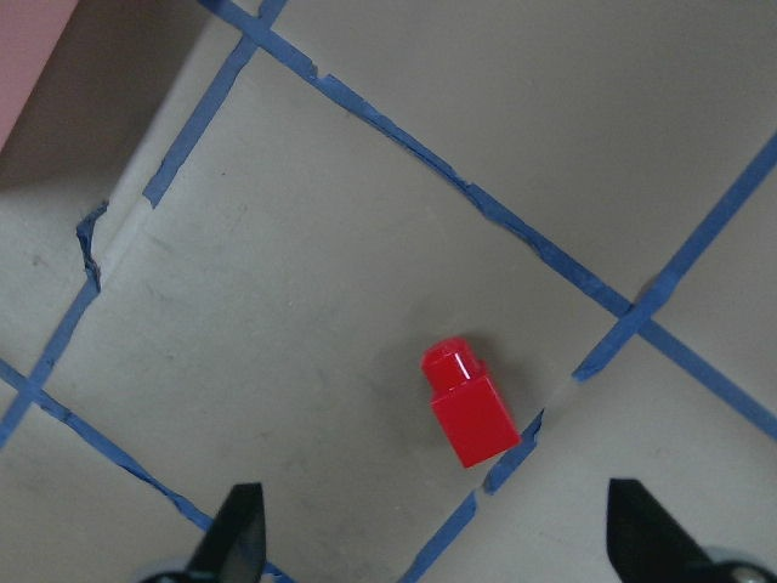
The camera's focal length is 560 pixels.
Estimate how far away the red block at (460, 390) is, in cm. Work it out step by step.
Real size ≈ 5.8 cm
Edges: (438, 344), (492, 455)
Size in pixels = √((492 - 438)² + (455 - 344)²) = 123 px
Depth = focal length × real size / size in pixels = 560 × 5.8 / 123 = 26.4 cm
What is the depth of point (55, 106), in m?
0.292
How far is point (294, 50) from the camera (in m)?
0.275
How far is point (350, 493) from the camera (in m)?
0.311
